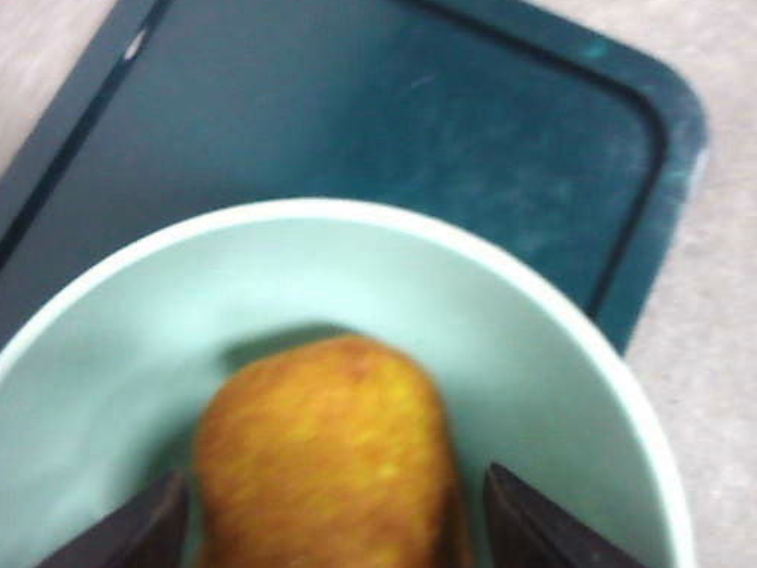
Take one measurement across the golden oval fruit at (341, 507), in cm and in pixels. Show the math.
True size ~ 5.2 cm
Edge pixels: (200, 507), (464, 507)
Size in the image = 464 - 200 = 264 px
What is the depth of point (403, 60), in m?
0.193
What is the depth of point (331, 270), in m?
0.138
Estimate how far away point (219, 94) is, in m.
0.191
